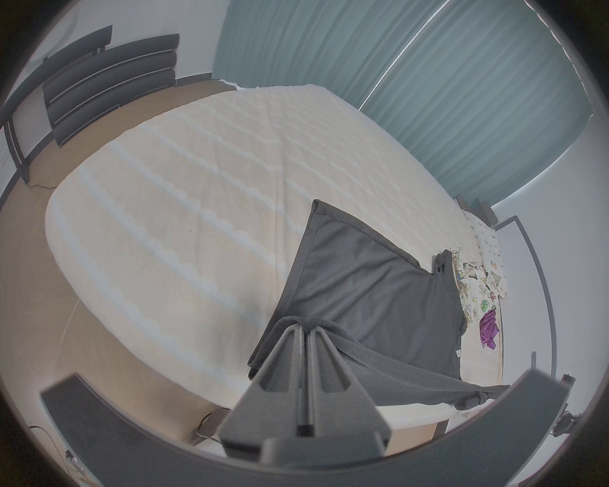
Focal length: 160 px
The spot at (452,195) appears at a camera distance of 1356 mm.
Relative to the camera, the spot at (235,222) sits at a depth of 222 mm.
The camera sees the spot at (370,198) at a depth of 396 mm.
